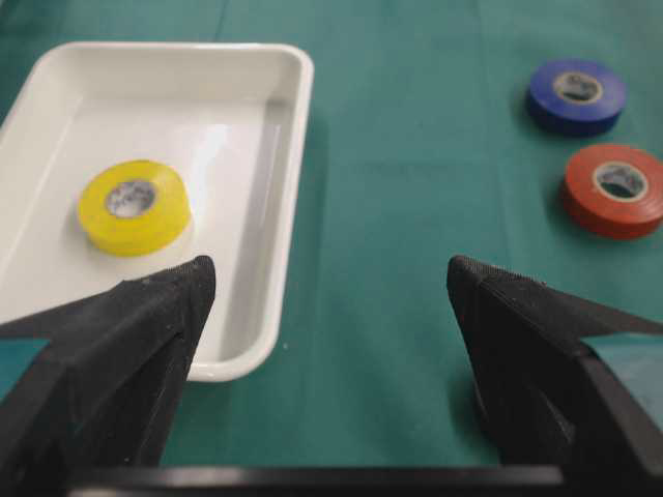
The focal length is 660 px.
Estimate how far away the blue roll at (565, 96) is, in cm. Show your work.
True size: about 7.3 cm
Edges: (528, 90), (623, 106)
Size in pixels = sqrt((623 - 528)^2 + (106 - 90)^2) = 96 px
Distance from the camera = focal length * true size / size in pixels = 660 * 7.3 / 96 = 50.2 cm
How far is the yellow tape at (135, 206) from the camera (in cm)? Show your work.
True size: about 7.4 cm
Edges: (81, 225), (185, 191)
Size in pixels = sqrt((185 - 81)^2 + (225 - 191)^2) = 109 px
Distance from the camera = focal length * true size / size in pixels = 660 * 7.4 / 109 = 44.8 cm
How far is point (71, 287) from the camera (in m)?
0.45
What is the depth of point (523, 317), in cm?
11.8
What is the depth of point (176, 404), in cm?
14.0
